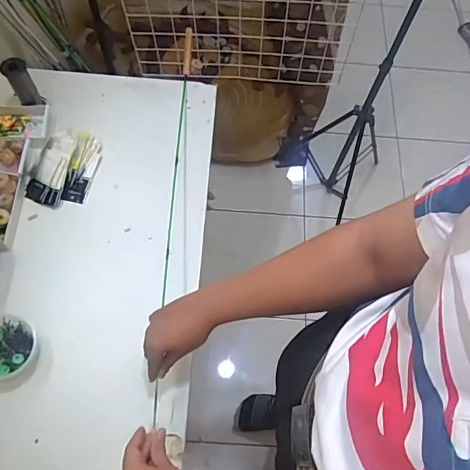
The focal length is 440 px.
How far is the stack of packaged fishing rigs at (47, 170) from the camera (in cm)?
86.5
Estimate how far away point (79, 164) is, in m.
0.871
